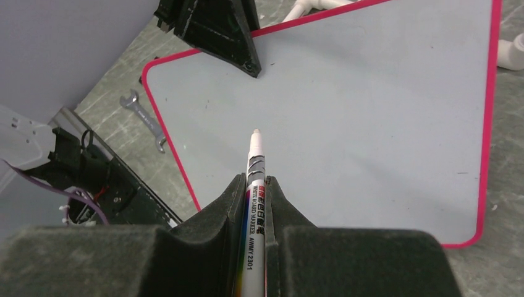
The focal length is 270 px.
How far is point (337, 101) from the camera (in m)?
0.27
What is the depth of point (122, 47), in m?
0.74
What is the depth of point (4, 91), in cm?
59.8
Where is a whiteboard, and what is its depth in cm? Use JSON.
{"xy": [366, 102], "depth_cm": 25.9}
